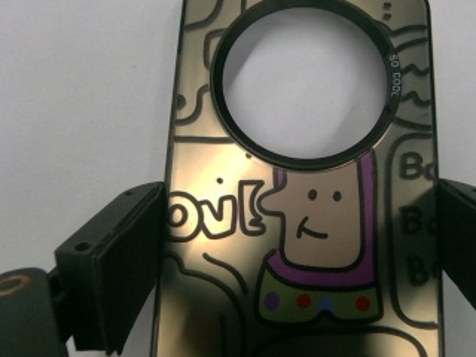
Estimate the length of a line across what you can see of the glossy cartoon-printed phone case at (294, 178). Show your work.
Physical size ≈ 7.0 cm
Edge pixels: (167, 178), (433, 178)
Size in pixels = 433 − 167 = 266 px
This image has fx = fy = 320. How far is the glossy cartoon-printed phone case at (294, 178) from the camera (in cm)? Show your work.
Distance from the camera = focal length × physical size ÷ size in pixels = 320 × 7.0 ÷ 266 = 8.4 cm
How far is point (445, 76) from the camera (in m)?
0.109
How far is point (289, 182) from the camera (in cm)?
8.4
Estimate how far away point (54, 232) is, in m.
0.102
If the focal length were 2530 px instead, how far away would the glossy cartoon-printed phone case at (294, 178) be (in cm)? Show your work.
Distance from the camera = focal length × physical size ÷ size in pixels = 2530 × 7.0 ÷ 266 = 66.6 cm
